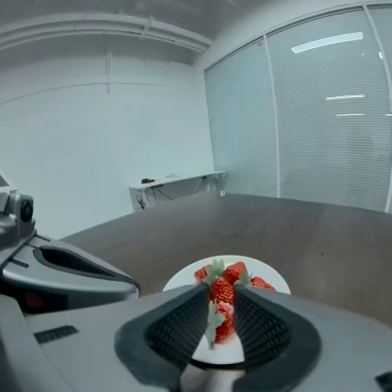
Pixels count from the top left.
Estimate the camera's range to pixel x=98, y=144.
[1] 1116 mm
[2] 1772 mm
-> 2
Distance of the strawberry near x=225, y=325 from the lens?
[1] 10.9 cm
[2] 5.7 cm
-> 1
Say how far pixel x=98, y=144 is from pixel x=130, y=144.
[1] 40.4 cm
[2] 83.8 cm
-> 1
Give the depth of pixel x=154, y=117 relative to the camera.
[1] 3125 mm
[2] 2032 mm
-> 2
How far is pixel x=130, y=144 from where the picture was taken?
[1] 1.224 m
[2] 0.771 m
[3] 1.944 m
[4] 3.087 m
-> 3
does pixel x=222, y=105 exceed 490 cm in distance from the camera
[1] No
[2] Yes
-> 1
